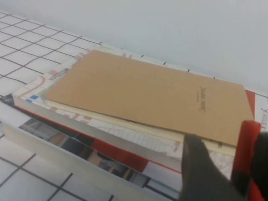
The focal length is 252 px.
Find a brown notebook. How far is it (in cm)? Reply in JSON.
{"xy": [142, 92], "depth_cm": 28.1}
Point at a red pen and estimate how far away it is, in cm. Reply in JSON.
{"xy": [247, 146], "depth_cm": 12.9}
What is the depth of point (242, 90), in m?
0.327
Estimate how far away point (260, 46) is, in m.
0.406
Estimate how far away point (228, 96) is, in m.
0.308
